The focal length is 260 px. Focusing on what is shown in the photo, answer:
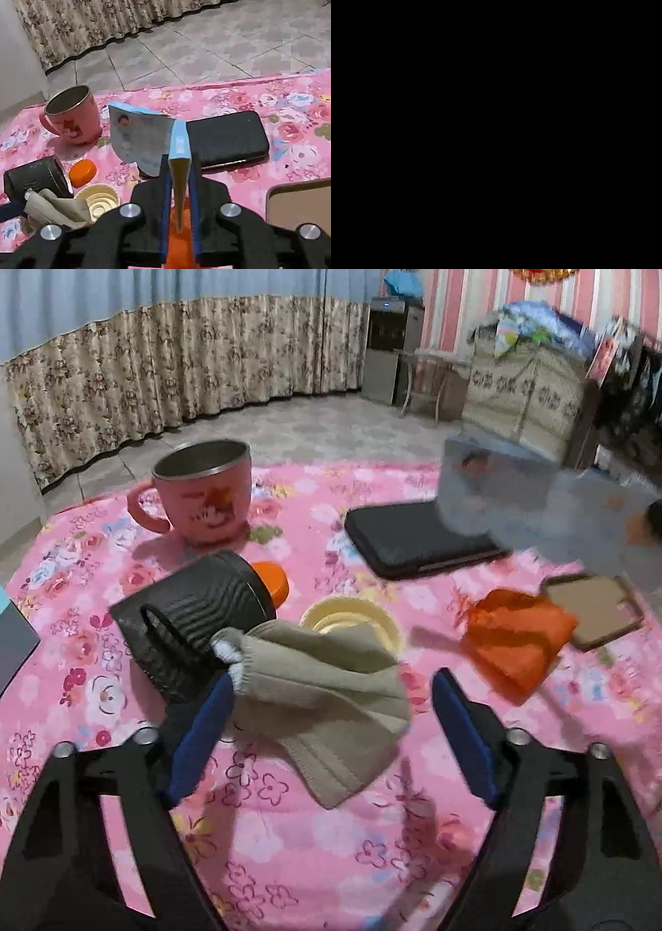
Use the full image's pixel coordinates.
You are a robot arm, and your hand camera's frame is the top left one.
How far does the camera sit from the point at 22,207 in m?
0.236

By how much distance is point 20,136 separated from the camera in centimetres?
46.0

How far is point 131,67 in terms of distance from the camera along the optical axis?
67.59 inches

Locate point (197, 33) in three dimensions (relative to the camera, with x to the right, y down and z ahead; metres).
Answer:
(0.247, -0.789, 1.905)

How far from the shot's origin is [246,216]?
0.075 m

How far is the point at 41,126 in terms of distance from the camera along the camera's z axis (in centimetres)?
46.6

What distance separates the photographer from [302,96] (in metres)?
0.323

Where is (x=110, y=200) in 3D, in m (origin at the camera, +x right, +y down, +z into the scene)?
(-0.062, 0.076, 0.282)

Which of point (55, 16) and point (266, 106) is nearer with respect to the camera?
point (266, 106)

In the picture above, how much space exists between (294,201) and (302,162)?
0.051 meters

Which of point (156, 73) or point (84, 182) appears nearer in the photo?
point (84, 182)

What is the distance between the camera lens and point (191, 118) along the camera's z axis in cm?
35.6

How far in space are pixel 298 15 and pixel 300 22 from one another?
189mm

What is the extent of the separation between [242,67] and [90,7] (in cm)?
145.1

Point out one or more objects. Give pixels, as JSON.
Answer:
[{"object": "blue-edged paper packet", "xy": [179, 153]}]

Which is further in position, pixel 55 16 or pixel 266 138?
pixel 55 16

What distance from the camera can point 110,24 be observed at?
212.2 cm

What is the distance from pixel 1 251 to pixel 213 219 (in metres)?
0.315
